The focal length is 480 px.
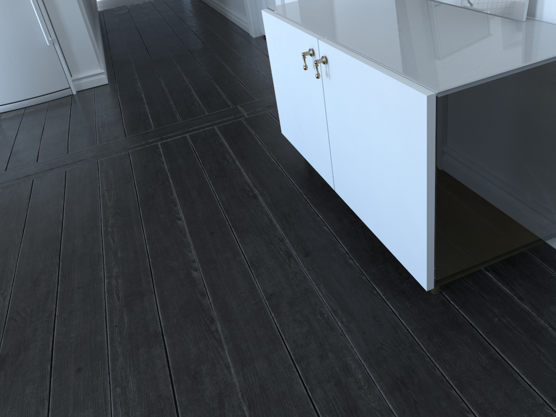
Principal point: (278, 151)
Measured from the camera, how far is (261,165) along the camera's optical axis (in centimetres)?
238

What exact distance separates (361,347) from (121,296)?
87 cm

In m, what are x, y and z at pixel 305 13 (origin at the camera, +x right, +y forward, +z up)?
(0.29, 5.10, 1.47)

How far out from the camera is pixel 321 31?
6.02 m

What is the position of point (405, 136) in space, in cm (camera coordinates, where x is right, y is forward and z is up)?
(33, 123, 4)

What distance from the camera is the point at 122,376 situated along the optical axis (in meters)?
1.42

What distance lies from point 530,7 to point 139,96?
2.74 metres

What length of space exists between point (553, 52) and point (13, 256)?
7.91 meters

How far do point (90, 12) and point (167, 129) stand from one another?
294cm

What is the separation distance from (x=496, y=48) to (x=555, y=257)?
6638mm

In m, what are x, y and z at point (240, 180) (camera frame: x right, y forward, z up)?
(-0.18, 2.29, -0.14)

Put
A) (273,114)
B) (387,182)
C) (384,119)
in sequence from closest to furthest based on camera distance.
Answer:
(384,119) → (387,182) → (273,114)

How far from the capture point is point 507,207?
8.70 meters

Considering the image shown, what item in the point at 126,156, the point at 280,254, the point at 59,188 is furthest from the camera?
the point at 126,156

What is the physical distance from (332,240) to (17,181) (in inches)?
72.4

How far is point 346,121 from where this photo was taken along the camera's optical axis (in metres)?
1.56

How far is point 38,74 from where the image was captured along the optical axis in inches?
143

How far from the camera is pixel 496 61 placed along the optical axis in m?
7.69

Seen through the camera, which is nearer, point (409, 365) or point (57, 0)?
point (409, 365)

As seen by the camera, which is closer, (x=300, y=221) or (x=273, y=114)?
(x=300, y=221)

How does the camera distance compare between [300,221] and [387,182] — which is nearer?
[387,182]

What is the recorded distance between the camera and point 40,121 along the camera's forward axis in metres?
3.38

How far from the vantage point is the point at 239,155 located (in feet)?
8.21
